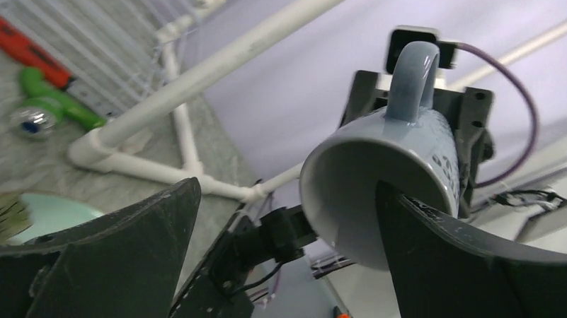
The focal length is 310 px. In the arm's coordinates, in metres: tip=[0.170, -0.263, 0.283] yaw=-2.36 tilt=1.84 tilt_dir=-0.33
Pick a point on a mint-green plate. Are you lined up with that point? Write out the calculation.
Mint-green plate: pixel (56, 212)
Going straight down, the gripper lands at: (286, 186)
Gap right in the image ≈ -0.045 m
Gap up in the image ≈ 0.121 m (measured parallel to the ground, though from here the point appears below the landing spot)
Image right, in the arm's axes = (cos(yaw), sin(yaw)) = (cos(-2.36), sin(-2.36)) = (-0.710, -0.704)
Image up, in the arm's axes = (-sin(yaw), cos(yaw)) = (0.704, -0.710)
Move = gap right * image right + gap up * image up = -0.045 * (-0.710, -0.704) + 0.121 * (0.704, -0.710) = (0.117, -0.054) m
Goal = tip + move = (0.170, -0.263) + (0.117, -0.054) = (0.287, -0.317) m
Length of the move = sqrt(0.117^2 + (-0.054)^2) = 0.129 m
Lined up (within 0.02 m)? 0.129 >= 0.02, so no
